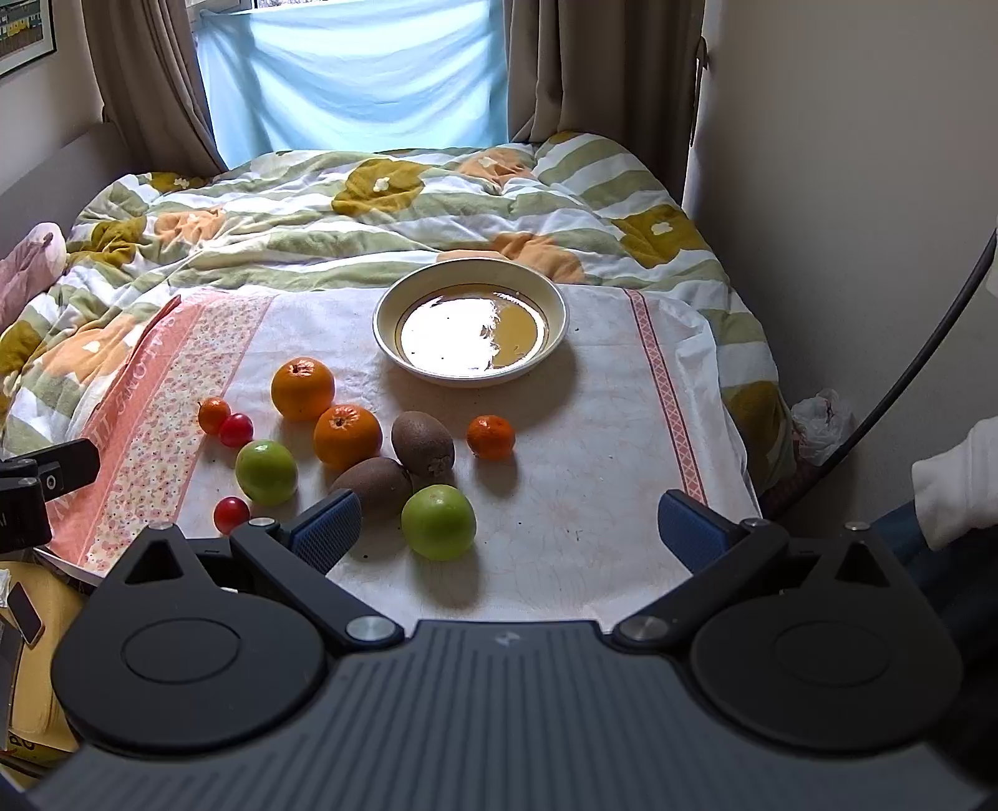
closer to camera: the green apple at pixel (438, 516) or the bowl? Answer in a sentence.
In the depth comparison of the green apple at pixel (438, 516) and the bowl, the closer one is the green apple.

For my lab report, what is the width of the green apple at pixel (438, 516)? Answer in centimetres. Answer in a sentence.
The green apple at pixel (438, 516) has a width of 5.1 centimetres.

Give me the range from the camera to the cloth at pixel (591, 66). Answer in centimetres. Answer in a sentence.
The depth of the cloth at pixel (591, 66) is 108.9 centimetres.

